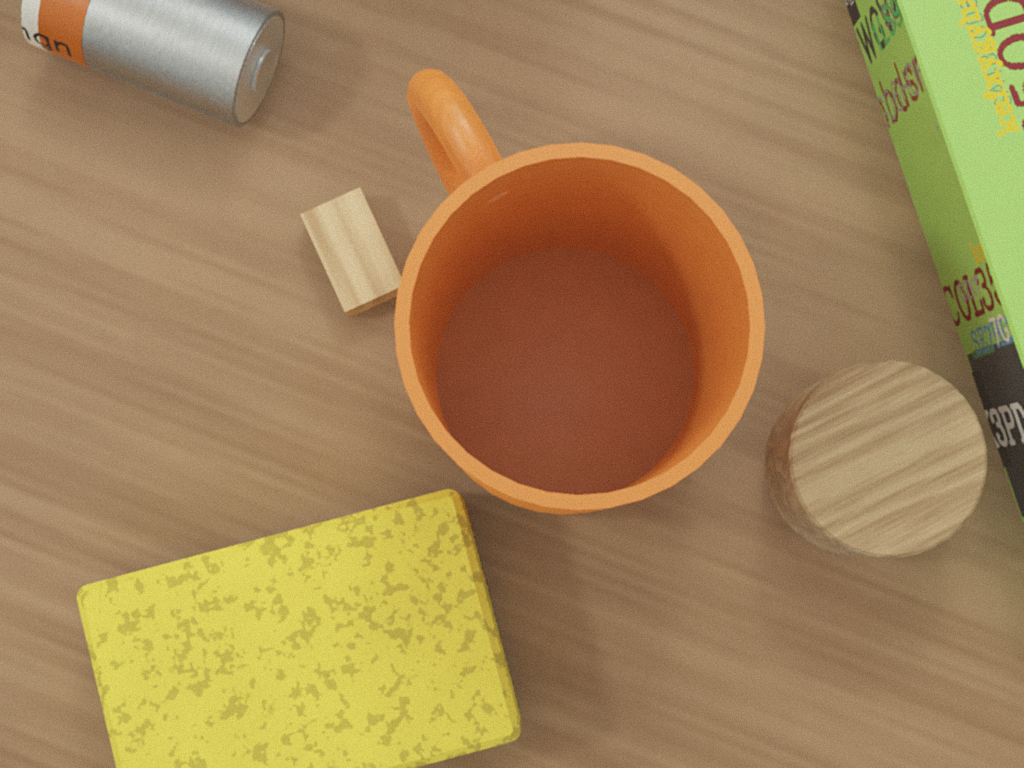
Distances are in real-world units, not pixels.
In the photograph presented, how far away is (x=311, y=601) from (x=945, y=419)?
163 mm

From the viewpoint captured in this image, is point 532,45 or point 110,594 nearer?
point 110,594

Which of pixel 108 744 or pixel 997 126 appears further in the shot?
pixel 108 744

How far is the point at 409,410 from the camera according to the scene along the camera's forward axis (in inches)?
16.10

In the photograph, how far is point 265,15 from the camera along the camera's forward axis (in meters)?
0.390

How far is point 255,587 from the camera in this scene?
372mm

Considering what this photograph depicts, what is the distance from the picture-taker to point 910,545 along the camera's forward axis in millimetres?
367

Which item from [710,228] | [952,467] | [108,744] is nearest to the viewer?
[710,228]

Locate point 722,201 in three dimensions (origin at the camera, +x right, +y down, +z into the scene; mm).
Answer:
(58, -50, 414)

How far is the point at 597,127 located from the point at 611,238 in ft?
0.148

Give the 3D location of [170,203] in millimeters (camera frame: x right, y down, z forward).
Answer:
(-94, -50, 415)

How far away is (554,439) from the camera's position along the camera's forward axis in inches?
15.90

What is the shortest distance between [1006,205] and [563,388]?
122 millimetres

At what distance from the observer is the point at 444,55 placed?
0.418m

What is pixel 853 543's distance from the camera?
367 mm

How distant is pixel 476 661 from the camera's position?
370 millimetres

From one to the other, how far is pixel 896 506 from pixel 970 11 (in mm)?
126

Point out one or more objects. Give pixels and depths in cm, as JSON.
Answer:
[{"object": "mug", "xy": [571, 316], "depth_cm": 40.7}, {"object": "sponge", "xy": [308, 648], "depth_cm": 37.0}]
